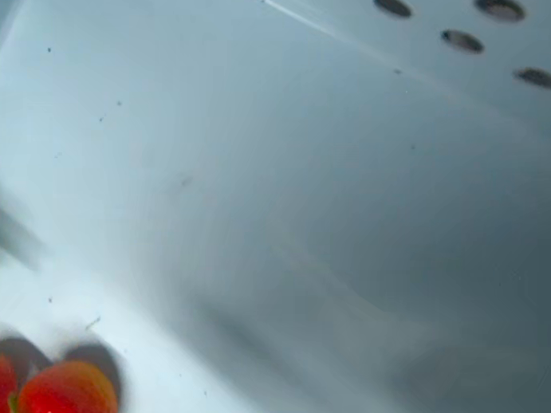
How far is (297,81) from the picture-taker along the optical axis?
0.14 meters

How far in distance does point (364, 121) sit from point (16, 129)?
0.09 metres

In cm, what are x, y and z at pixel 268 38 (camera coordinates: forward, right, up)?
(14.3, -0.3, 4.0)

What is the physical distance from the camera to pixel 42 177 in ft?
0.46

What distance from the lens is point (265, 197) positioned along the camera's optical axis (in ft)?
0.46

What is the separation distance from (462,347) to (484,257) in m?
0.02

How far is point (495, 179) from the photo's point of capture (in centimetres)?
14.4

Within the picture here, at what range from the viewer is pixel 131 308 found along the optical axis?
13.9 centimetres

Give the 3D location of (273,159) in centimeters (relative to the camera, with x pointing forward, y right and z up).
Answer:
(14.2, -0.2, 1.1)

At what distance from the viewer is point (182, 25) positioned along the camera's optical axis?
14.2cm

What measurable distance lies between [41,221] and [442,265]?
0.10 metres

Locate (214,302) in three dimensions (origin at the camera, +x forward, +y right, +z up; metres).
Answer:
(0.140, -0.017, -0.024)

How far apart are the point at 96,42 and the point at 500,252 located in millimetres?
112

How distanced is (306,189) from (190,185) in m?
0.03

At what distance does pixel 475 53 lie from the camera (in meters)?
0.12

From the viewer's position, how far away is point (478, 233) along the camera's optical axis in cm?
14.4

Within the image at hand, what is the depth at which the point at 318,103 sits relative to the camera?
14.3 centimetres

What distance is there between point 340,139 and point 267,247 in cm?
3.1
